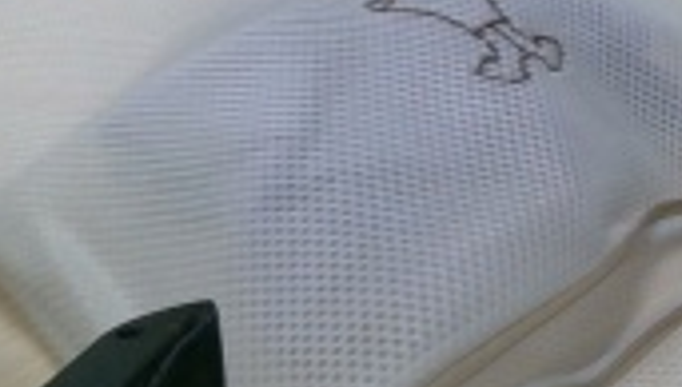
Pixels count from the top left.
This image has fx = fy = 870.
Operator: Distance of pixel [548, 77] from the lens?
[A] 681 mm
[B] 318 mm
Robot: [B]
Operator: the camera and pixel [656, 233] more than 400 mm apart?
[A] No
[B] Yes
Robot: [A]
Operator: Could you work out the distance between pixel [656, 233] and pixel [544, 297]?
[A] 71 mm
[B] 39 mm
Robot: [A]
